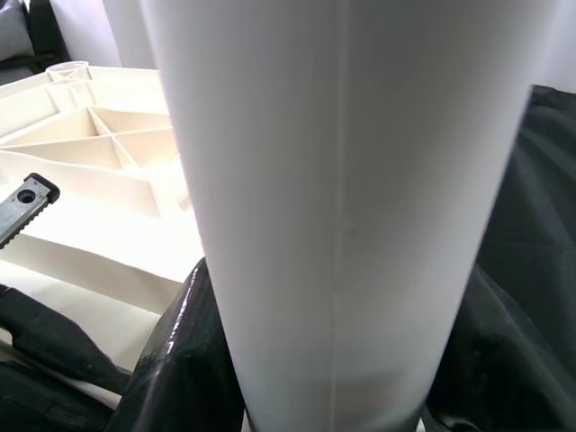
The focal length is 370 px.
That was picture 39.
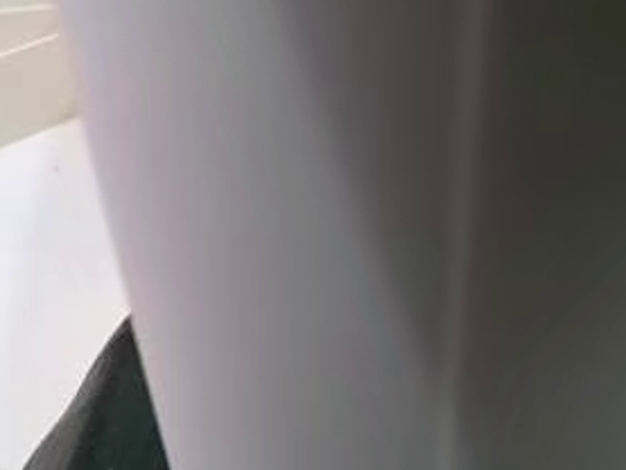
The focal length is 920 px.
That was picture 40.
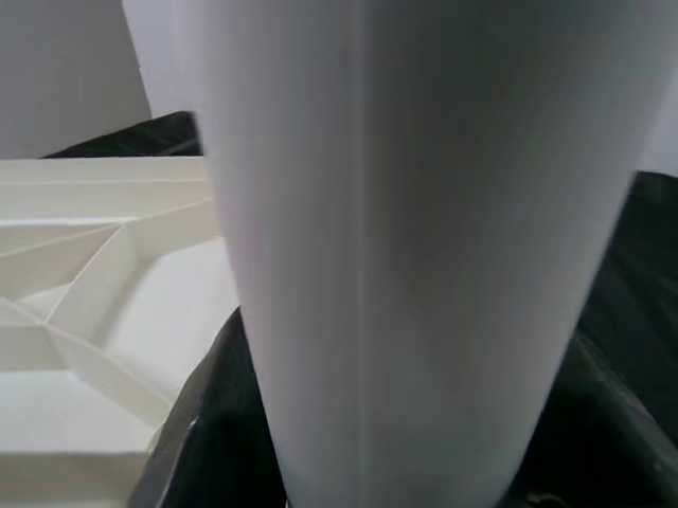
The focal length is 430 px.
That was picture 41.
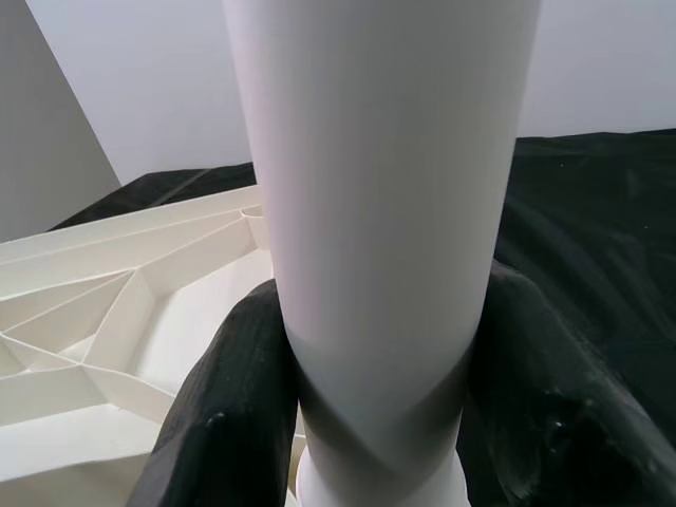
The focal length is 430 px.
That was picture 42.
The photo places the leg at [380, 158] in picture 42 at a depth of 51 mm.
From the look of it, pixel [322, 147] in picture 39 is 47 mm from the camera.
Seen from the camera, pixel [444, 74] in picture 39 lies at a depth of 43 mm.
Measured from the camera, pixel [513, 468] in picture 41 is 61 mm away.
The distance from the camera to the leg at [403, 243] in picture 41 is 49 mm.
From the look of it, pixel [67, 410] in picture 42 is 285 mm from the camera.
